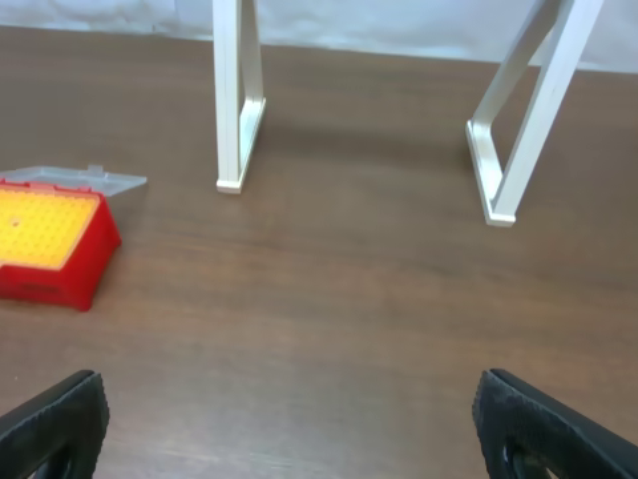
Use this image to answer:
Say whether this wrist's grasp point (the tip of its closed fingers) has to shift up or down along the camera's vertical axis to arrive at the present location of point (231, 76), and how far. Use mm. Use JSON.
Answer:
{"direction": "up", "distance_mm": 177}

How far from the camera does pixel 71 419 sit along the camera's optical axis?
79 mm

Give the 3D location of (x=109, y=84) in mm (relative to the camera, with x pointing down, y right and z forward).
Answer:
(-210, -284, 570)

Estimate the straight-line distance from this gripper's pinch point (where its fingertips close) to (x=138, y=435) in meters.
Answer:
0.253

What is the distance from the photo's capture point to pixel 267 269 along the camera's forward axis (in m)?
0.398

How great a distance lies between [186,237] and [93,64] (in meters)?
0.366

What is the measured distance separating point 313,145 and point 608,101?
0.433m

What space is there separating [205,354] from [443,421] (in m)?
0.186

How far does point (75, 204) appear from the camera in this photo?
353mm

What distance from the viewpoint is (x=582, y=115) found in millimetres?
604

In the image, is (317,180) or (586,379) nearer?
(586,379)

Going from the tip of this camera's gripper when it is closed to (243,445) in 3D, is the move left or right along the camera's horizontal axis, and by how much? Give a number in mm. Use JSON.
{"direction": "left", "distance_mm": 46}

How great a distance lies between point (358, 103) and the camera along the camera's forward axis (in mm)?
583

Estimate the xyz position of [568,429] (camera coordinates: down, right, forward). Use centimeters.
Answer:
(3.1, 4.0, 7.2)

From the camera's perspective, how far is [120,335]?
34.2cm

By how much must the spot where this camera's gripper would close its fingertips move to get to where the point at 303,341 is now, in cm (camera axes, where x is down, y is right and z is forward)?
(5.2, -0.7, 25.6)

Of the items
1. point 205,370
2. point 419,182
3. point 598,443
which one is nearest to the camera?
point 598,443

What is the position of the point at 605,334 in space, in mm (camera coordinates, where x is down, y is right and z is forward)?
(81, 244, 385)

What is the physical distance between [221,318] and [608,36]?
2.238 ft

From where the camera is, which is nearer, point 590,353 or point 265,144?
point 590,353

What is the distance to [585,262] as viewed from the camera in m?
0.436

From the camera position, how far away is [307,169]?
491 mm

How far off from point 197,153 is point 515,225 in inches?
13.88

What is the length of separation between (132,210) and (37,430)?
0.392 metres

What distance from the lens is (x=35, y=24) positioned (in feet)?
2.146

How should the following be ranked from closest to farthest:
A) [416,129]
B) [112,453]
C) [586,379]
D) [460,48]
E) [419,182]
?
[112,453] → [586,379] → [419,182] → [416,129] → [460,48]

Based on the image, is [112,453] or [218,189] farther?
[218,189]
